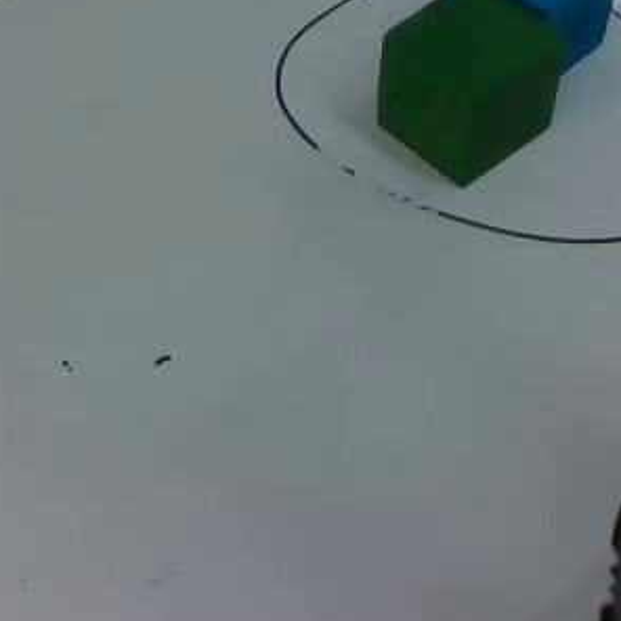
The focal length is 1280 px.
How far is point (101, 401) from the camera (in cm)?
45.2
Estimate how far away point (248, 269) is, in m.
0.486
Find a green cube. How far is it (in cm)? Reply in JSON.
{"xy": [468, 74], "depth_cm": 47.1}
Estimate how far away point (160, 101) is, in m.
0.548
